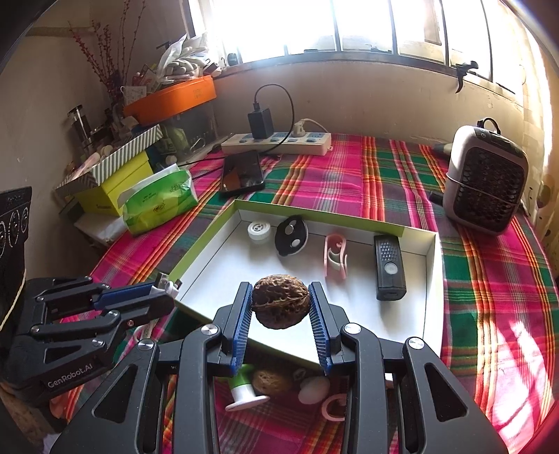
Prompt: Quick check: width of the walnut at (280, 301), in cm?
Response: I'd estimate 2.9 centimetres.

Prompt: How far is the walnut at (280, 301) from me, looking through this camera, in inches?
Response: It's 3.9 inches away.

